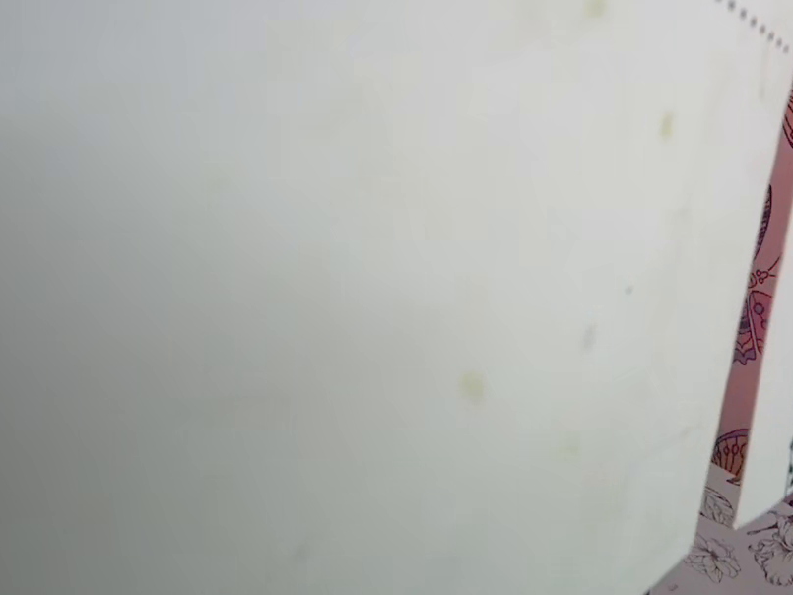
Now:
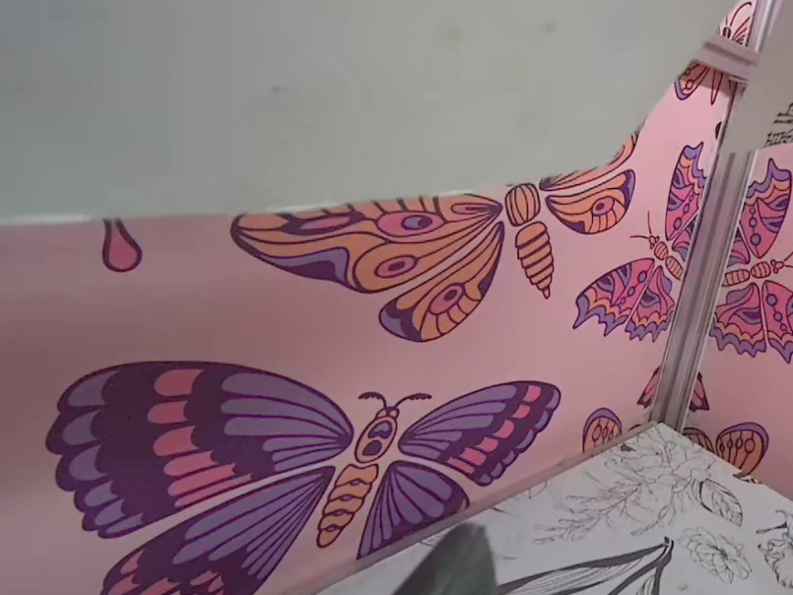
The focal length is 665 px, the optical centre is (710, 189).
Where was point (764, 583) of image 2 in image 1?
[752, 581]
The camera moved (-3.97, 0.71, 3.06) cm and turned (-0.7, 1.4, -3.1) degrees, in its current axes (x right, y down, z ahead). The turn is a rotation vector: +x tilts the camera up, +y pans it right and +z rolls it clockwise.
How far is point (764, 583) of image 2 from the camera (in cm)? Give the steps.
Match in image 1: (752, 581)
Lens distortion: small, but non-square pixels can throw off triangulation
Depth by eye ≈ 55.7 cm
